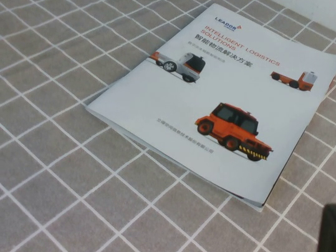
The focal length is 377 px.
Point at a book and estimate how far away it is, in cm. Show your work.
Location: (218, 92)
Edges: (155, 52), (301, 133)
Span in pixels = √((301 - 155)² + (133 - 52)²) = 167 px
Real span ≈ 21.2 cm
Depth = focal length · real span / span in pixels = 377 · 21.2 / 167 = 47.9 cm
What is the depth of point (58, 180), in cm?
35.4
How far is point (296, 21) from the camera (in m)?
0.603
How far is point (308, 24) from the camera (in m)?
0.601
